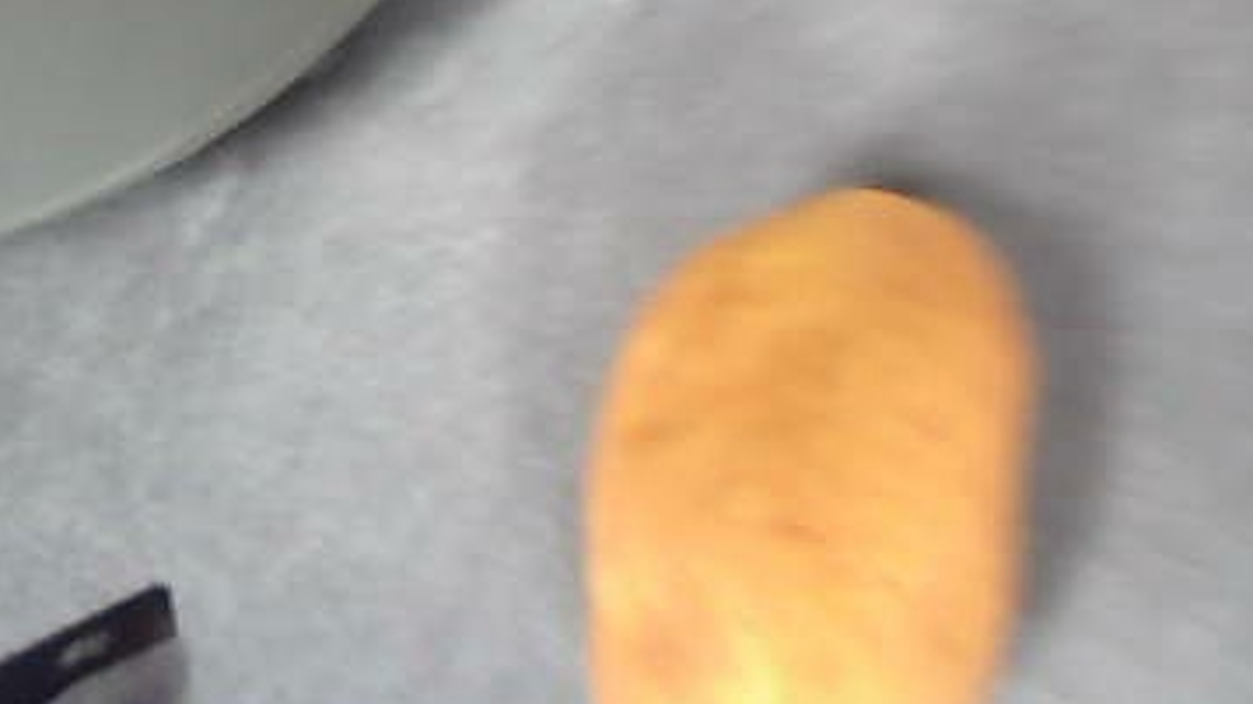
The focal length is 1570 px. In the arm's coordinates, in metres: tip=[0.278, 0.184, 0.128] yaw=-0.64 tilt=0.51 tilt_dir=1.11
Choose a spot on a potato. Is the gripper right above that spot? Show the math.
Potato: at (810, 527)
Going straight down, the gripper lands at: (789, 599)
Error right in the picture ≈ 0.003 m
Error up in the picture ≈ 0.010 m
Picture right, in the arm's axes = (cos(yaw), sin(yaw)) = (cos(-0.64), sin(-0.64)) = (0.802, -0.597)
Picture up, in the arm's axes = (-sin(yaw), cos(yaw)) = (0.597, 0.802)
Move = error right × picture right + error up × picture up = 0.003 × (0.802, -0.597) + 0.010 × (0.597, 0.802) = (0.008, 0.006) m
New position = tip + move = (0.278, 0.184) + (0.008, 0.006) = (0.286, 0.190) m
Length of the move = √(0.008² + 0.006²) = 0.010 m
Lined up (within 0.02 m)? 0.010 < 0.02, so yes
